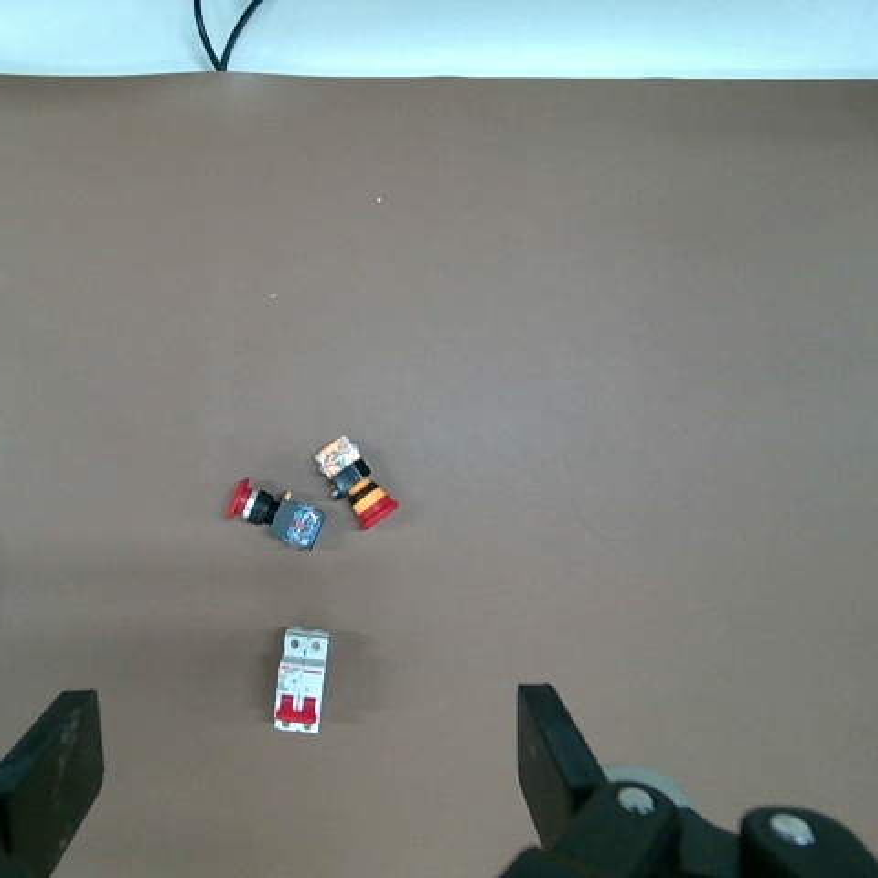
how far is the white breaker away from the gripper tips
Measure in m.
Roughly 0.422 m.
